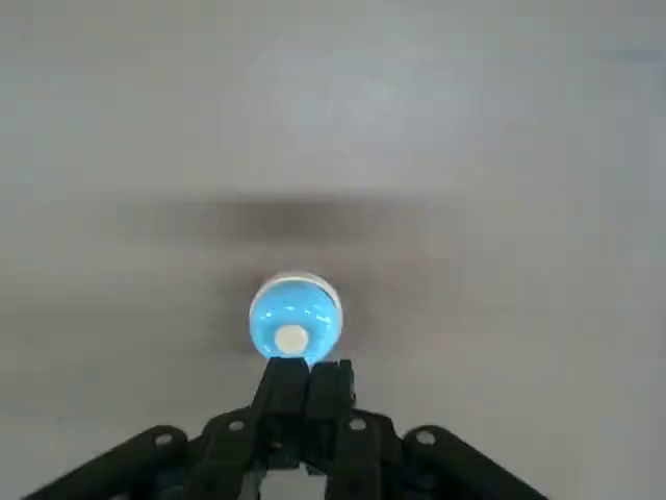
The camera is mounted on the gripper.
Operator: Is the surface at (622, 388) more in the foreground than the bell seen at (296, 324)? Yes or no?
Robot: No
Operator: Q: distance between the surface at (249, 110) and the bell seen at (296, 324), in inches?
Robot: 5.4
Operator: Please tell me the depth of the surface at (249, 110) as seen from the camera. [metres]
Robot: 0.251
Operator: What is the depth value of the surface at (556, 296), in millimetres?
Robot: 284
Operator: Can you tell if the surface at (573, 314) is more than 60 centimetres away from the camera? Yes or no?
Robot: No
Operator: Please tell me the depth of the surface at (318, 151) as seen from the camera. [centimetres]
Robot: 25.8
